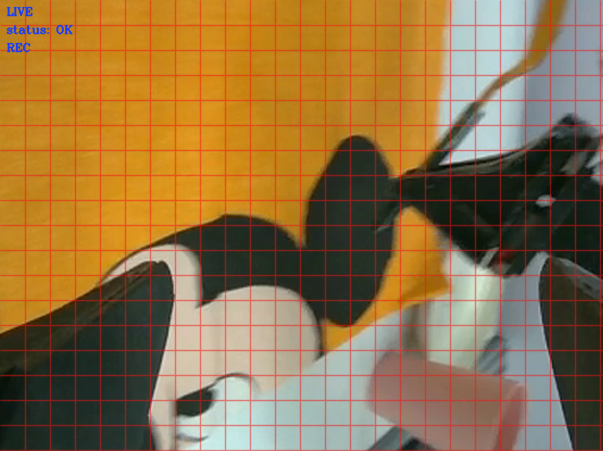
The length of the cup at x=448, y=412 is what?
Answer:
5.6 inches
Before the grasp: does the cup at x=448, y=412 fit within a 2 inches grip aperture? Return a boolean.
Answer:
False
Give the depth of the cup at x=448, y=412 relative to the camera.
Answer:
22.1 inches
